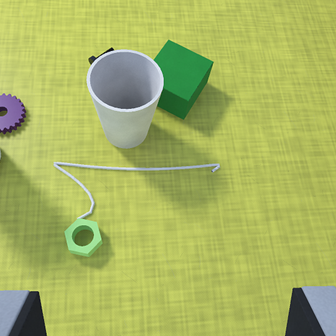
Checking: how far is the cup at [125, 90] from the gear at [6, 120], in centimetres?
Answer:
13.7
Using depth, how far is the surface at [45, 203] from the block at [181, 78], in centimetres?
Answer:
20.3
Estimate the camera's range to the cup at [125, 90]. (in centimetres)
Answer:
40.3
How far off is the surface at [34, 56] from whoever took this picture, in centimetres?
Answer:
45.7
